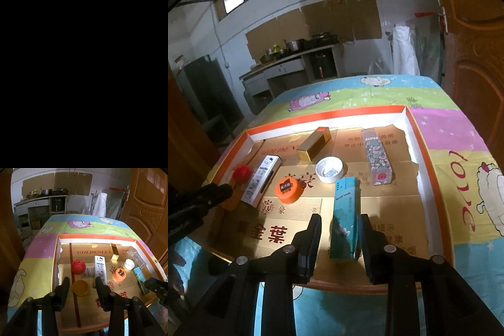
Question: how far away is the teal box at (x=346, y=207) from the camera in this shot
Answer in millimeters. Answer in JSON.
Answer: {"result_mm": 140}

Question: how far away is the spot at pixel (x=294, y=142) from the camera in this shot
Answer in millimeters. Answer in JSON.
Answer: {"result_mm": 256}

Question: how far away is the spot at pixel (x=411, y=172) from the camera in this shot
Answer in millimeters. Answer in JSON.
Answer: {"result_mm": 161}

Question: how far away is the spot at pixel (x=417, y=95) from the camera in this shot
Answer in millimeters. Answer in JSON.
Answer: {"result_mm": 304}

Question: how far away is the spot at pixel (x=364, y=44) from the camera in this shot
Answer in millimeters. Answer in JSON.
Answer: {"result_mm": 1481}

